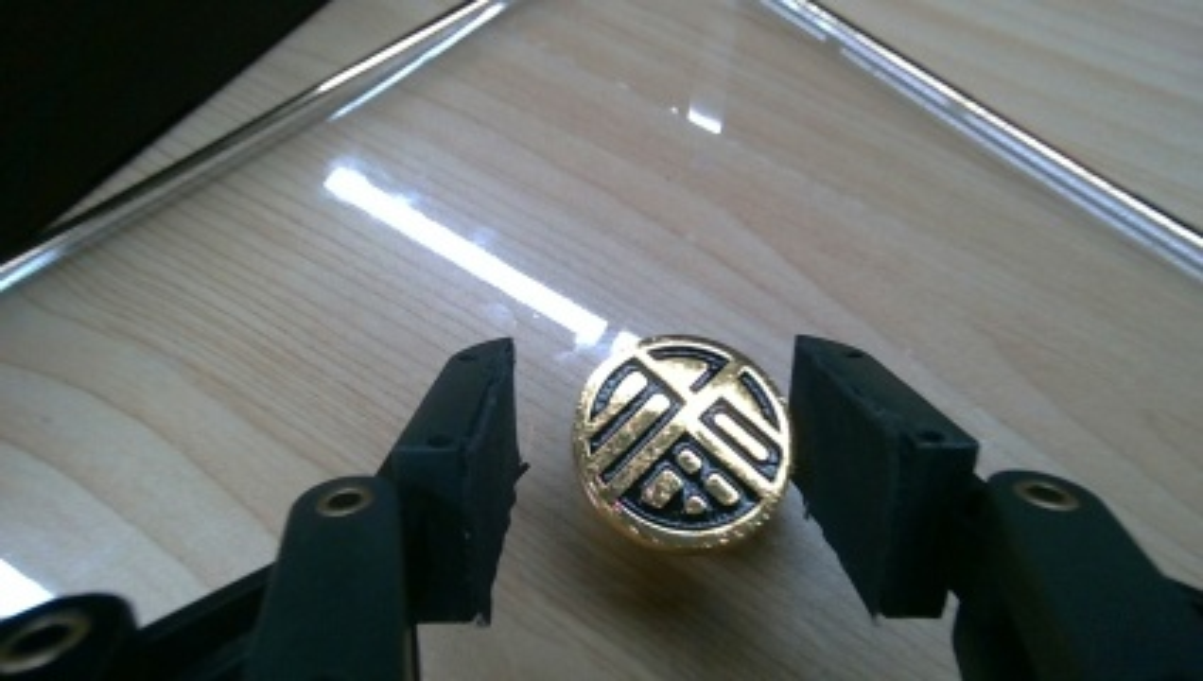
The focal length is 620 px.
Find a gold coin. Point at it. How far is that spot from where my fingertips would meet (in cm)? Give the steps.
Where the fingertips would meet: at (648, 387), depth ≈ 11.2 cm
Gold coin: at (682, 438), depth ≈ 9.3 cm
Ahead = object depth − fingertip depth = 9.3 − 11.2 = -1.9 cm
Right of the fingertips ≈ 0.4 cm
Down from the fingertips ≈ 0.6 cm
Distance = √(ahead² + right² + down²) = √((-1.9)² + 0.4² + 0.6²) = 2.0 cm
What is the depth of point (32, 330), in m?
0.13
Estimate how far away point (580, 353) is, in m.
0.13
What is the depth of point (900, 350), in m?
0.13
